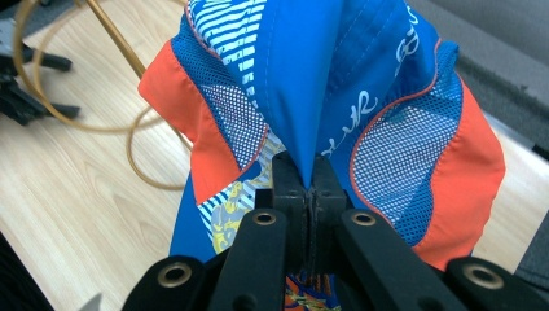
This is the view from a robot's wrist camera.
Q: Locate the pale wooden worktop with one point.
A: (58, 195)
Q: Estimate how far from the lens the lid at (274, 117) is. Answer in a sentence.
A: I don't see any lid in this image.
